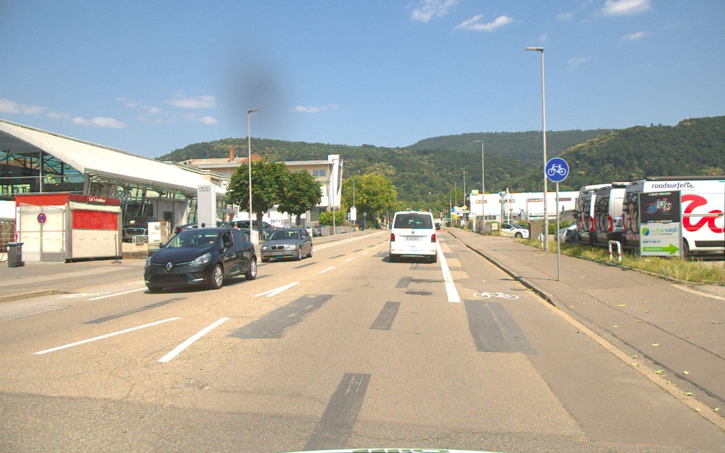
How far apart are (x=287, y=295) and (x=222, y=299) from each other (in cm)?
149

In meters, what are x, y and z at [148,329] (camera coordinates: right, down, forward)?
(-3.22, 1.48, 8.90)

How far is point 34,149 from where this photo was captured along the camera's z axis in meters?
38.8

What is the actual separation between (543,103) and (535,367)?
77.2 ft

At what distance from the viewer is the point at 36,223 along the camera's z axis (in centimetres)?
2587

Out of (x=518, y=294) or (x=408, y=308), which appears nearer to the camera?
(x=408, y=308)

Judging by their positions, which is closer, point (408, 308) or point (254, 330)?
point (254, 330)

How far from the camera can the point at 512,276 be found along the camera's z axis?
18371mm

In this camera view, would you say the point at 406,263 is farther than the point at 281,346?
Yes

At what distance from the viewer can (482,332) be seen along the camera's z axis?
9.05 m

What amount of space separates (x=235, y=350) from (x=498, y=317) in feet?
15.9

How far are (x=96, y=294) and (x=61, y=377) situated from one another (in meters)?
10.1

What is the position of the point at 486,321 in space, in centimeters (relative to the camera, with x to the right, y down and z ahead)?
(195, 157, 1012)

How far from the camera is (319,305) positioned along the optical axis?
1158cm

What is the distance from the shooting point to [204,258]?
1444 centimetres

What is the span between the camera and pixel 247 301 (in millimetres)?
12053

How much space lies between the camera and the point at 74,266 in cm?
2484

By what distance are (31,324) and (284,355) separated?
546 centimetres

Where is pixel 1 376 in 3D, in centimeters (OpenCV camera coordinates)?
(-372, 149, 617)

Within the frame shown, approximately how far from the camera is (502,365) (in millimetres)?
7005

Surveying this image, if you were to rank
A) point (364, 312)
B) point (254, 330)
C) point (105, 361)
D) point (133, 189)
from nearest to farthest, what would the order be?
point (105, 361)
point (254, 330)
point (364, 312)
point (133, 189)

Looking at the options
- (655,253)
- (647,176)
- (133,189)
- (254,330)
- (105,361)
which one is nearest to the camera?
(105,361)

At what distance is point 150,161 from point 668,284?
54.6 meters
